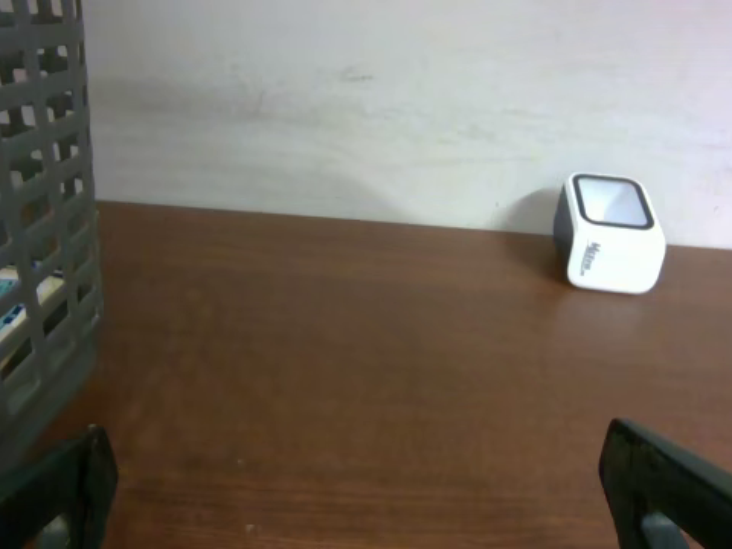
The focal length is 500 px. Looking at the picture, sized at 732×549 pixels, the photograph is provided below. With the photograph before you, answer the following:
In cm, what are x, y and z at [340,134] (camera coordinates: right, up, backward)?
(-3.0, 16.6, -59.0)

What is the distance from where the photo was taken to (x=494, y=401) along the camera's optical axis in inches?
14.28

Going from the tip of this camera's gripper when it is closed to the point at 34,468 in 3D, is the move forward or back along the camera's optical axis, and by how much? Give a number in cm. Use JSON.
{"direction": "back", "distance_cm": 2.0}

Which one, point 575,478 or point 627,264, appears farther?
point 627,264

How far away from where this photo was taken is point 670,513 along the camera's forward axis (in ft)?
0.240

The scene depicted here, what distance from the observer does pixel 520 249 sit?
0.590m

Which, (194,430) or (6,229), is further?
(194,430)

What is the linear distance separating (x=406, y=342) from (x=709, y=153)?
445 millimetres

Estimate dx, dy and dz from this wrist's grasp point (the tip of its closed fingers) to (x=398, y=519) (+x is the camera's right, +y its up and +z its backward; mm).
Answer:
(20, -103, -180)

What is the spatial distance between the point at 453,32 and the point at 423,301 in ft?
0.960

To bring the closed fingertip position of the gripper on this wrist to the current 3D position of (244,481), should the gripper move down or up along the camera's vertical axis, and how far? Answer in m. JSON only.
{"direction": "down", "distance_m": 0.088}

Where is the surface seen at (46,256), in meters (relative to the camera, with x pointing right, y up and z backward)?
(-0.184, 0.010, -0.281)

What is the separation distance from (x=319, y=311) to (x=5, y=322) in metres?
0.243

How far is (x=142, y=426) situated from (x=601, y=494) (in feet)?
0.954

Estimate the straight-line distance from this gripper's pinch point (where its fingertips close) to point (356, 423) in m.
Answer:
0.249

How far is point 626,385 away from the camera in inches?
15.29

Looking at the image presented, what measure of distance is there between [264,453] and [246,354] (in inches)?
3.97

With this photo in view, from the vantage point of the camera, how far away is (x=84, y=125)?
28.7 cm

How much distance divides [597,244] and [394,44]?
301 mm

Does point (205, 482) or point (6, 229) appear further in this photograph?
point (205, 482)

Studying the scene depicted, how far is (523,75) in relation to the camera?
1.794ft

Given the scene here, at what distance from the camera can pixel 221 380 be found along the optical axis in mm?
362

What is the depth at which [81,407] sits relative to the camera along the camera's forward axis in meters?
0.329

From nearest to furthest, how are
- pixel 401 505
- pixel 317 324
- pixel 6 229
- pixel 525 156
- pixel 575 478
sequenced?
pixel 6 229 → pixel 401 505 → pixel 575 478 → pixel 317 324 → pixel 525 156

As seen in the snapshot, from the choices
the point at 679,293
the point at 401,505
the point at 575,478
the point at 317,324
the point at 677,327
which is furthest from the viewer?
the point at 679,293

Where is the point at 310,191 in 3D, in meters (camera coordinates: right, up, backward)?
(-0.071, 0.105, -0.626)

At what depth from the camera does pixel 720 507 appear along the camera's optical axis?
0.214 feet
